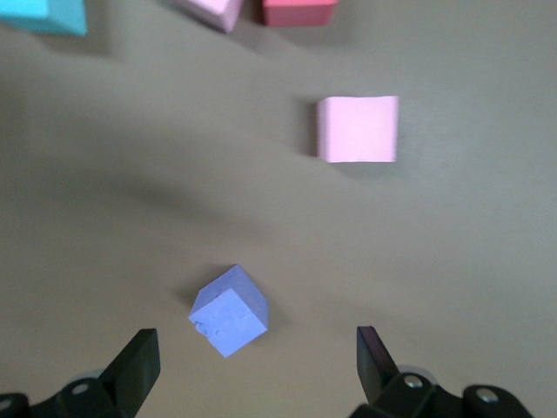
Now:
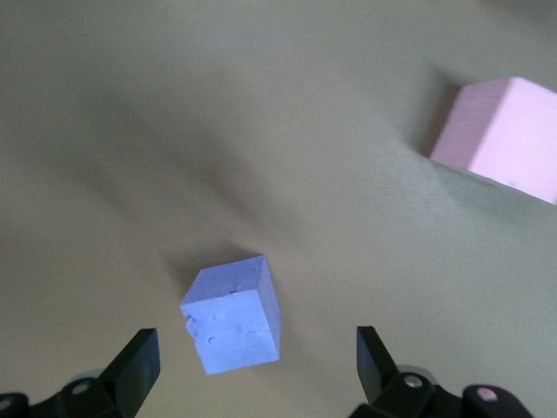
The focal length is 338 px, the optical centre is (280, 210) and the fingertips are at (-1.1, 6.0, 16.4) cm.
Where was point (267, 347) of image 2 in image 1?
[255, 324]
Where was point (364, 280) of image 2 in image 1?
[314, 255]
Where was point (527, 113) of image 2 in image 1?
[347, 115]
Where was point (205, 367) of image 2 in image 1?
[222, 353]
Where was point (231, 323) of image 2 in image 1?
[225, 316]
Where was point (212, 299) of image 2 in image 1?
[206, 305]
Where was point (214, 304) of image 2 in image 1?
[208, 308]
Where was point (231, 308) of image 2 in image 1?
[221, 306]
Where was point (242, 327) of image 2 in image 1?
[233, 317]
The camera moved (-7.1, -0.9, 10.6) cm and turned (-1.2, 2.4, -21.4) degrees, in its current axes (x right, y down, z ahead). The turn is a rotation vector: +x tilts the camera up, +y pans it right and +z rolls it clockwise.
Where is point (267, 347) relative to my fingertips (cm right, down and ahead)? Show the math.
Match in image 1: (255, 324)
Lens distortion: small
Corrected for the turn = (255, 324) rotated by (1.2, -2.4, 21.4) degrees = (203, 297)
Parallax in x = 203 - 267 = -64 px
Pixels from centre = 203 - 280 = -77 px
Depth = (focal length * move right - pixels from centre * move ahead) / parallax = (338 * (-7.1) - (-77) * 10.6) / (-64) = (-2399.8 - (-816.2)) / (-64) = -1583.6 / (-64) = 24.7 cm
Right of the camera = (x - centre x) * depth / focal length = (267 - 280) * 24.7 / 338 = -0.9 cm
Down from the camera = (y - centre y) * depth / focal length = (347 - 210) * 24.7 / 338 = 10.0 cm
Offset = (right, down, depth) - fingertips = (-0.9, 10.0, 24.7) - (-1.1, 6.0, 16.4) = (0.2, 4.0, 8.3) cm
Would the fingertips close on that exact spot? no
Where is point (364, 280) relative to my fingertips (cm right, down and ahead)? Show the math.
Match in image 1: (314, 255)
Lens distortion: small
Corrected for the turn = (314, 255) rotated by (1.2, -2.4, 21.4) degrees = (283, 255)
Parallax in x = 283 - 364 = -81 px
Pixels from centre = 283 - 280 = 3 px
Depth = (focal length * move right - pixels from centre * move ahead) / parallax = (338 * (-7.1) - 3 * 10.6) / (-81) = (-2399.8 - 31.8) / (-81) = -2431.6 / (-81) = 30.0 cm
Right of the camera = (x - centre x) * depth / focal length = (364 - 280) * 30.0 / 338 = 7.5 cm
Down from the camera = (y - centre y) * depth / focal length = (280 - 210) * 30.0 / 338 = 6.2 cm
Offset = (right, down, depth) - fingertips = (7.5, 6.2, 30.0) - (-1.1, 6.0, 16.4) = (8.6, 0.2, 13.6) cm
Would the fingertips close on that exact spot? no
